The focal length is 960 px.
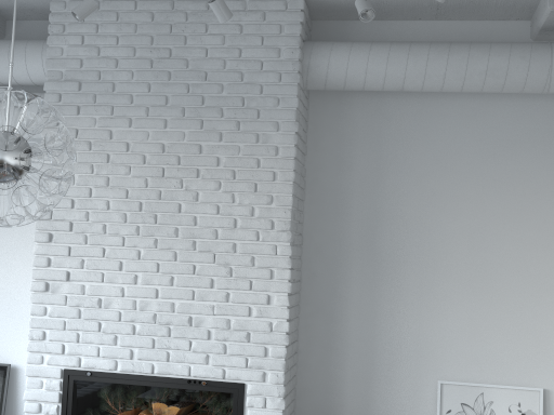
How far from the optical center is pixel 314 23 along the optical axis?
6.50 metres

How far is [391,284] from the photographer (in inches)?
249

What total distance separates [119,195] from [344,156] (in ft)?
5.00

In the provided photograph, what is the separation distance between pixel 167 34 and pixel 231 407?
236 centimetres

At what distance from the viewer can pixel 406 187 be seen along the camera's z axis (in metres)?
6.36

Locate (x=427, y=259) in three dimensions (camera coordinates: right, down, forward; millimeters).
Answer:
(972, 338, 6312)

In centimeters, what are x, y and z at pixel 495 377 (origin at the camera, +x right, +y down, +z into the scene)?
(137, 107, 621)

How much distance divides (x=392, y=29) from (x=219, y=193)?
5.42ft

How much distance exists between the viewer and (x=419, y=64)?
591 cm

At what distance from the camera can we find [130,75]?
6034 millimetres

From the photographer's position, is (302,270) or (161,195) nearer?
(161,195)

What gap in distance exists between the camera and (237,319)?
5.87 m

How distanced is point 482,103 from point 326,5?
3.93 feet

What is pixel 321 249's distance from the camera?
21.0ft

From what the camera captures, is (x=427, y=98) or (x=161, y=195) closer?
(x=161, y=195)

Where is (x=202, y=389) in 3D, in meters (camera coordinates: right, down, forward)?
(-0.45, 1.11, 5.87)

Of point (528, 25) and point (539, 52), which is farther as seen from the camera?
point (528, 25)

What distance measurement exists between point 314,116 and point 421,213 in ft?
3.14

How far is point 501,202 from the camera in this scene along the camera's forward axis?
20.6 feet

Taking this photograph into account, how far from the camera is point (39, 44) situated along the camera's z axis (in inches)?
248

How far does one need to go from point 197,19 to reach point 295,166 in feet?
3.69
